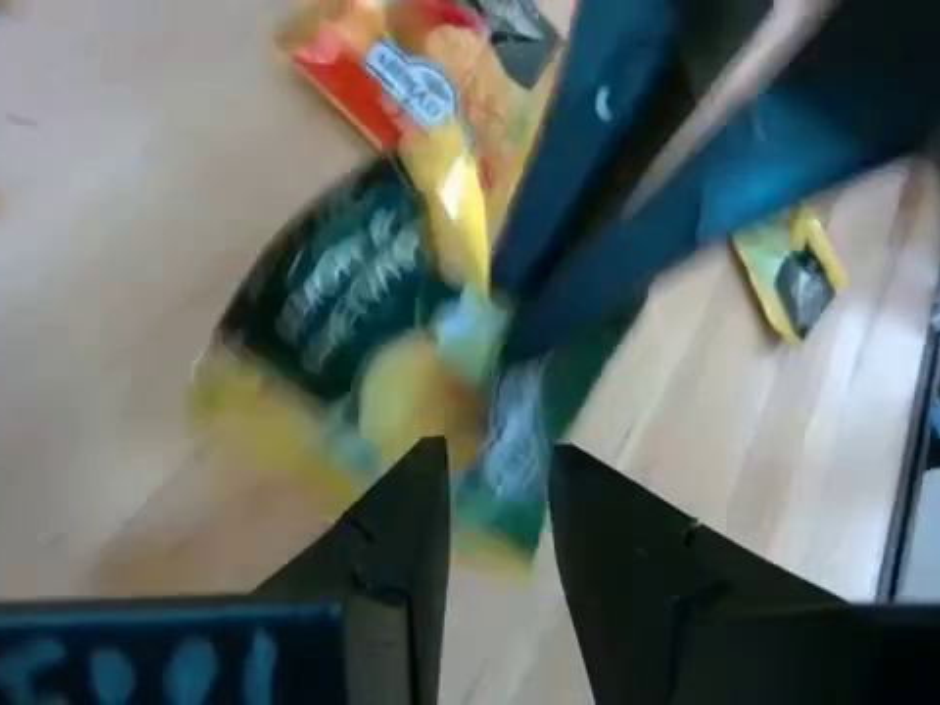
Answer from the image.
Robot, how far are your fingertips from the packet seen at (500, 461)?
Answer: 0.2 centimetres
